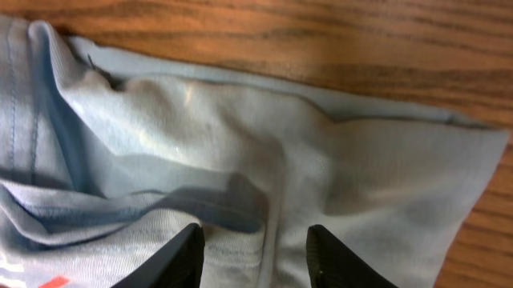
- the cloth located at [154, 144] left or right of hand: left
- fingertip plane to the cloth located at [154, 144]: 1.4 in
